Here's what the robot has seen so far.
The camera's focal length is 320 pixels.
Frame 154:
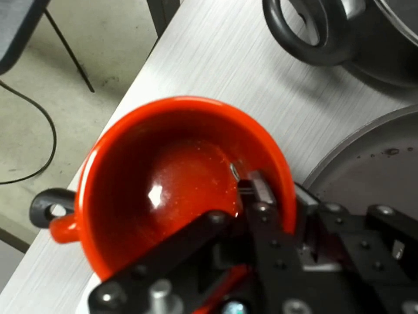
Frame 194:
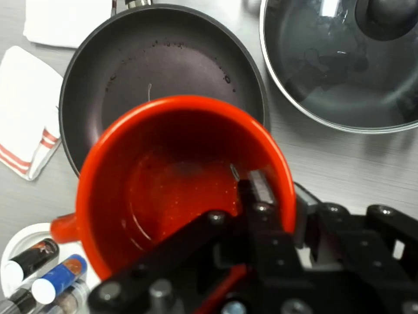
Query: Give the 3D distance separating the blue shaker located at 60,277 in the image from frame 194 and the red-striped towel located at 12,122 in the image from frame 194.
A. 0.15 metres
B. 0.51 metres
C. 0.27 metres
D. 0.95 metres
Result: C
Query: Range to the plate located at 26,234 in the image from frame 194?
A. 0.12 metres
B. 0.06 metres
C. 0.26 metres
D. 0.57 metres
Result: D
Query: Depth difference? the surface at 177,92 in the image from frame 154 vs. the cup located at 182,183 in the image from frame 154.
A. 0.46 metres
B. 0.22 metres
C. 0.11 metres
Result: C
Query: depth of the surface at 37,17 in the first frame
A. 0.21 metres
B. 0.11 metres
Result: A
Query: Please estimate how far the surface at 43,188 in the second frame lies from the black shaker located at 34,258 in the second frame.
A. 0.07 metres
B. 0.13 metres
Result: B
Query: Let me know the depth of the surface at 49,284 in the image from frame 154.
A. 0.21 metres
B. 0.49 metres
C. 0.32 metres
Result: C
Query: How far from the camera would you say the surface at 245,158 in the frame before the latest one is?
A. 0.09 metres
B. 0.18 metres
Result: B
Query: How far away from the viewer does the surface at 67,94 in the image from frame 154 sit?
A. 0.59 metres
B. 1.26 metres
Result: B
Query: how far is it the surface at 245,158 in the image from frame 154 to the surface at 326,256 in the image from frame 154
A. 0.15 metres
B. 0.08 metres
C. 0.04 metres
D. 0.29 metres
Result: B
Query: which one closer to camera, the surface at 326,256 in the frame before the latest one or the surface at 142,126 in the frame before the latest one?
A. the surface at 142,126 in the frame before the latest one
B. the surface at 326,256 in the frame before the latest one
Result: B
